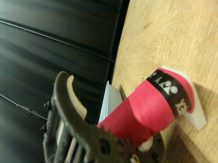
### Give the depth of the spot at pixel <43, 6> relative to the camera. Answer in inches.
27.8

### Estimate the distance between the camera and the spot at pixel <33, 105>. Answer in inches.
27.5

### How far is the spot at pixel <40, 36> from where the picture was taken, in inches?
28.2

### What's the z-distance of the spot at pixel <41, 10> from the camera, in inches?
27.9

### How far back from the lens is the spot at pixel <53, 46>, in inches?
28.4

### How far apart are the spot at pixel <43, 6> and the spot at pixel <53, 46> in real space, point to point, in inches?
11.1

